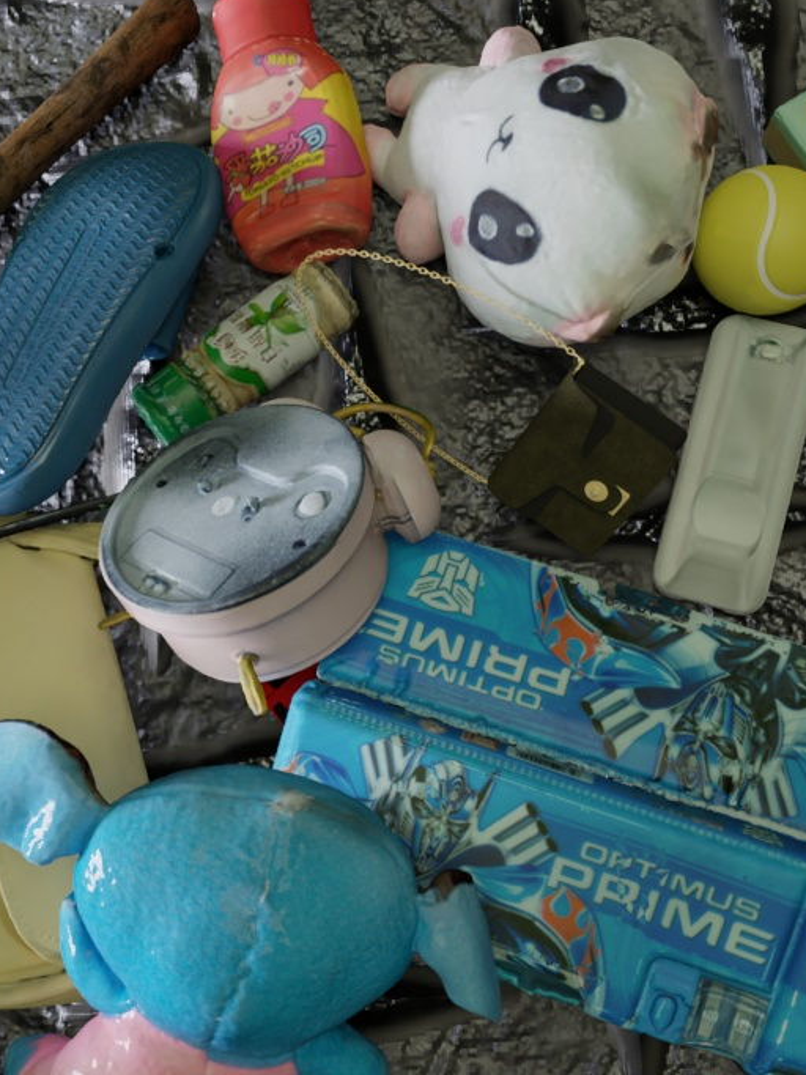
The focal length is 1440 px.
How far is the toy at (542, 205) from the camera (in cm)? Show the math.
Edge pixels: (366, 139), (717, 139)
True size ≈ 15.8 cm
Size in pixels = 717 - 366 = 351 px
Distance = focal length * true size / size in pixels = 1440 * 15.8 / 351 = 64.8 cm
